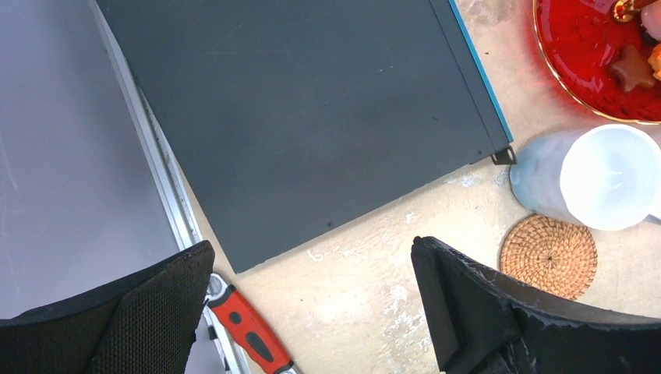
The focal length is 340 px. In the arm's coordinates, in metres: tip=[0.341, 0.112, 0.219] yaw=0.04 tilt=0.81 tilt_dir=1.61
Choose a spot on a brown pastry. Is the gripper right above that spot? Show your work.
Brown pastry: at (632, 70)
Going straight down, the gripper lands at: (325, 213)
Gap right in the picture ≈ 0.308 m
Gap up in the picture ≈ 0.144 m
Picture right, in the arm's axes = (cos(yaw), sin(yaw)) = (cos(0.04), sin(0.04)) = (0.999, 0.040)
Picture up, in the arm's axes = (-sin(yaw), cos(yaw)) = (-0.040, 0.999)
Move = gap right × picture right + gap up × picture up = 0.308 × (0.999, 0.040) + 0.144 × (-0.040, 0.999) = (0.302, 0.156) m
New position = tip + move = (0.341, 0.112) + (0.302, 0.156) = (0.643, 0.268) m
Distance to move = √(0.302² + 0.156²) = 0.340 m
Lined up (within 0.02 m)? 0.340 ≥ 0.02, so no
